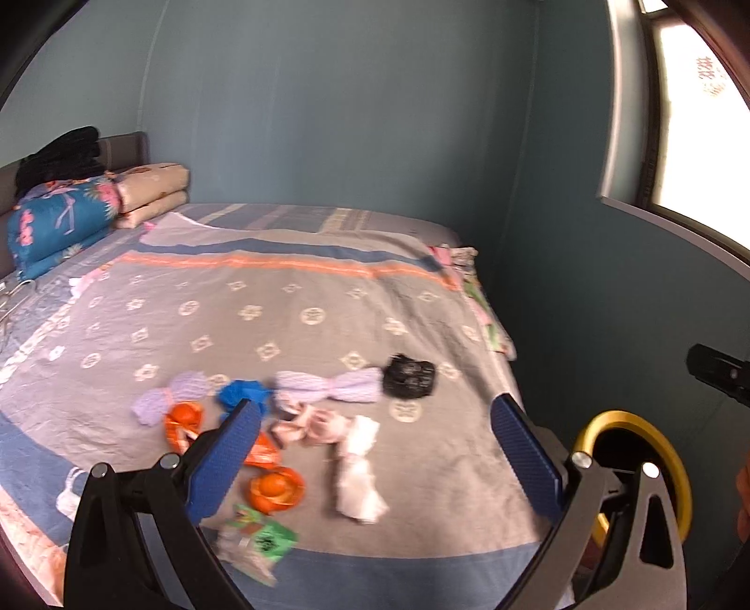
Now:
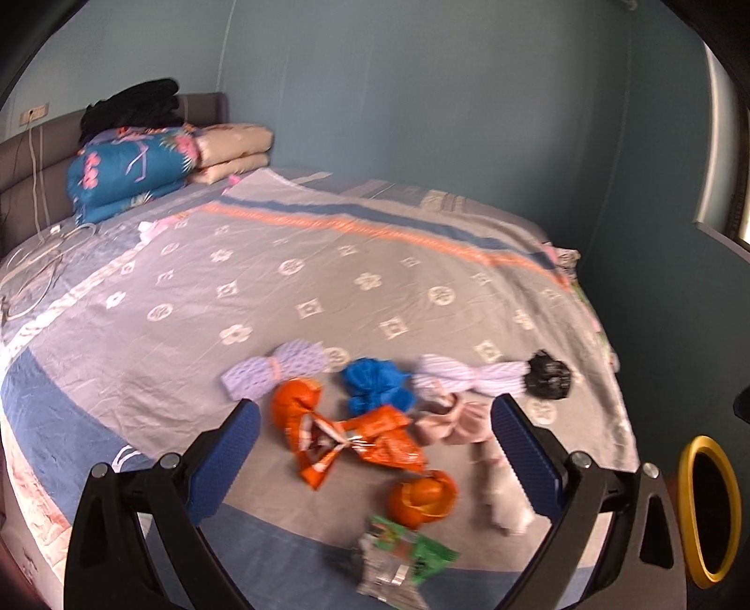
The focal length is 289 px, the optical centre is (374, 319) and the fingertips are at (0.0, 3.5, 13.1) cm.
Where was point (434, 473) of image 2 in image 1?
[279, 469]
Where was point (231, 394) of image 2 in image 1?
[139, 419]
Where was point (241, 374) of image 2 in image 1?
[143, 403]
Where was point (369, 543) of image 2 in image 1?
[228, 523]
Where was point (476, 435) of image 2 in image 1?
[324, 437]
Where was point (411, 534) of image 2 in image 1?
[266, 519]
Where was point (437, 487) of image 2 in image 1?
[282, 480]
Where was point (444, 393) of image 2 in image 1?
[292, 403]
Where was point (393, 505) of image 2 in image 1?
[248, 495]
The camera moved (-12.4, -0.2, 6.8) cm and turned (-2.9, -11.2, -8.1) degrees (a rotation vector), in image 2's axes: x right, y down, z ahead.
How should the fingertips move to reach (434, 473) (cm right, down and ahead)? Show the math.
Match in image 1: (279, 469)
Lens distortion: too large to triangulate
Depth by eye: about 23.3 cm
Right of the camera: about 5.5 cm
Down from the camera: about 14.1 cm
Offset = (right, down, depth) - fingertips = (5.5, 14.1, 23.3) - (0.0, 3.5, 13.1) = (5.5, 10.6, 10.2) cm
If I closed now, would that point be between the fingertips? no
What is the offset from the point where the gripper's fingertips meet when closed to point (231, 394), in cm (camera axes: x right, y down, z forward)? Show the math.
Match in image 1: (139, 419)
Lens distortion: too large to triangulate
Depth by eye: about 28.0 cm
Right of the camera: about -15.7 cm
Down from the camera: about 8.3 cm
Offset = (right, down, depth) - fingertips = (-15.7, 8.3, 28.0) - (0.0, 3.5, 13.1) = (-15.7, 4.8, 14.9) cm
If I closed now, would that point be between the fingertips? no
